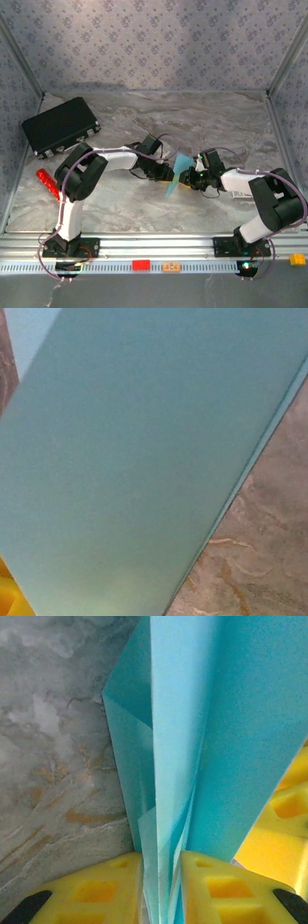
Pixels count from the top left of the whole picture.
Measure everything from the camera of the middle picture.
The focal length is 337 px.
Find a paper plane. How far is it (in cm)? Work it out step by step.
Location: (141, 451)
Opposite edges: (27, 371), (234, 494)
Apparent size = √((234 - 27)² + (494 - 371)²) = 241 px
Real size ≈ 5.6 cm
Distance = focal length × real size / apparent size = 337 × 5.6 / 241 = 7.8 cm
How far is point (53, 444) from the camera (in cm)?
8.3
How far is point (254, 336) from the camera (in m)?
0.060
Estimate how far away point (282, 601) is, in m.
0.072
